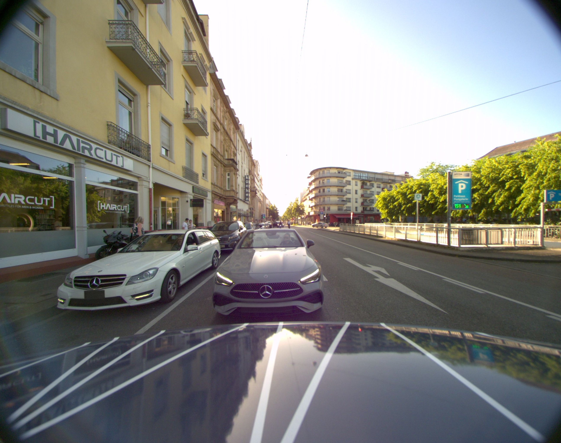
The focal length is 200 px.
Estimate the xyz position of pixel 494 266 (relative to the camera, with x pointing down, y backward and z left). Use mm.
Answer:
(1578, -7293, -7878)

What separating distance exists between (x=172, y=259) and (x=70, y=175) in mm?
5546

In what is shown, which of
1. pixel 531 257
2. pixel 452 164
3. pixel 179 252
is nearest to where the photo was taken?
pixel 179 252

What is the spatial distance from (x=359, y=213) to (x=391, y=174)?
2095 centimetres

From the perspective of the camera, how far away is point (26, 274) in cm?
522

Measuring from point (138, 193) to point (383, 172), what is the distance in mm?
85185

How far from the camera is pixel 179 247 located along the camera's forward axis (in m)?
5.39

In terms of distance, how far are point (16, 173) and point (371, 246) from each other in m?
15.2

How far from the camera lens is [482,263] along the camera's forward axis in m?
7.79

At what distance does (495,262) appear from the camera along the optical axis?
768 centimetres

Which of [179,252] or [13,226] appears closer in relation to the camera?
[179,252]

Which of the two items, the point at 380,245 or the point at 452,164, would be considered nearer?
the point at 380,245

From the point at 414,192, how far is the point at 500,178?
1040cm

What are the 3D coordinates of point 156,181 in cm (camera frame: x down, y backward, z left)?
(-231, -1066, 679)

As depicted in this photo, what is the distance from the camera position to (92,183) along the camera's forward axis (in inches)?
283

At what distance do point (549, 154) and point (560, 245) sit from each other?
698 centimetres

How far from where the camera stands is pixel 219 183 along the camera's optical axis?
2158 cm

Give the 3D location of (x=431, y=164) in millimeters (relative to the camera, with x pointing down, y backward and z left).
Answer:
(-12802, -42360, -32226)

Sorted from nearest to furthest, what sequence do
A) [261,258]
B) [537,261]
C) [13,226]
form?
[261,258] < [537,261] < [13,226]

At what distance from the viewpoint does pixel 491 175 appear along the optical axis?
18808mm

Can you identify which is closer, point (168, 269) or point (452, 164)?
point (168, 269)

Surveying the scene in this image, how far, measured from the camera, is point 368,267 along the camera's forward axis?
6865 millimetres

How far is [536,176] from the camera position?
1415 centimetres
